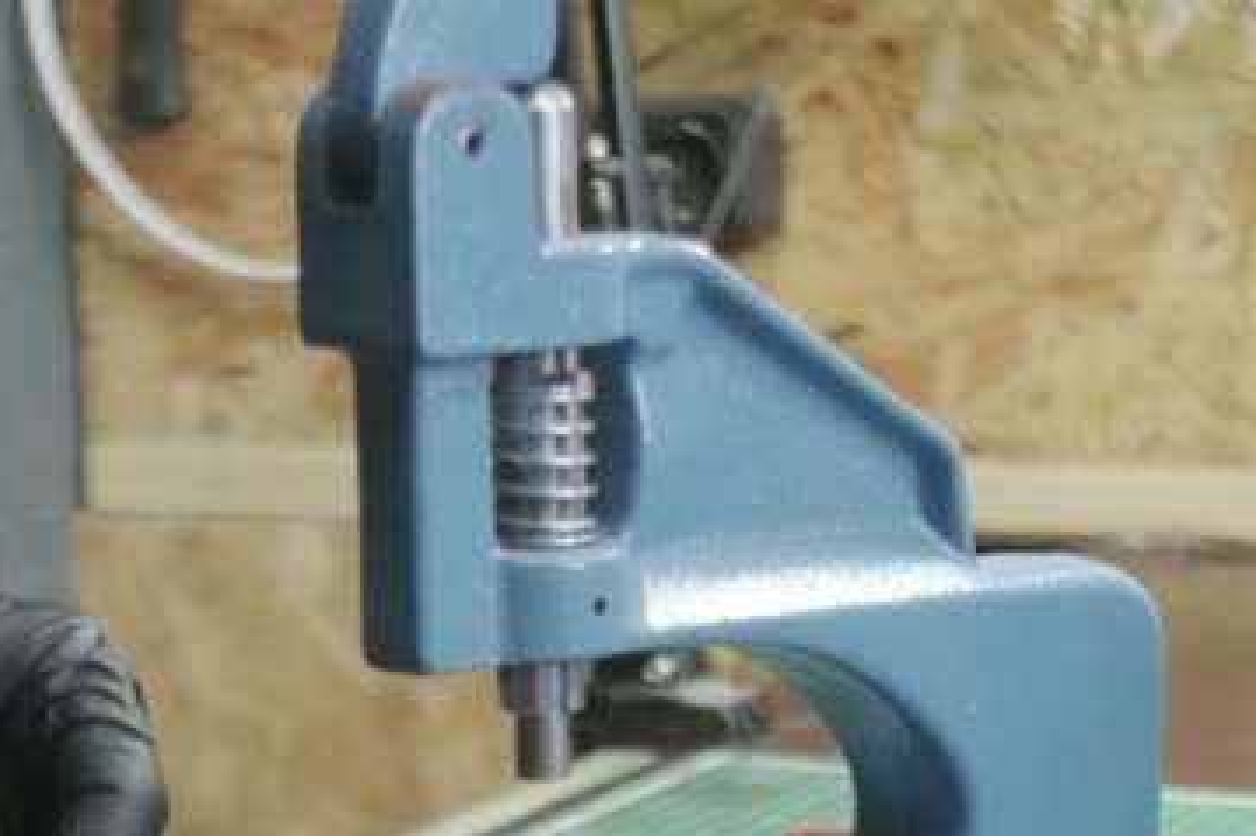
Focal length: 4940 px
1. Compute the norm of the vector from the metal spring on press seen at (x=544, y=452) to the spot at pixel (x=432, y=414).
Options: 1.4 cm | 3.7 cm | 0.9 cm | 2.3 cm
3.7 cm
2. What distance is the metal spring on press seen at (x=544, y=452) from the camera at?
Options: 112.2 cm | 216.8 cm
112.2 cm
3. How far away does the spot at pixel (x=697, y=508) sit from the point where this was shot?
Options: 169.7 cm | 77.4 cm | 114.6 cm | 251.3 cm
114.6 cm
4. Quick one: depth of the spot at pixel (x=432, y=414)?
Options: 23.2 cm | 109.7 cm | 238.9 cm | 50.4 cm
109.7 cm
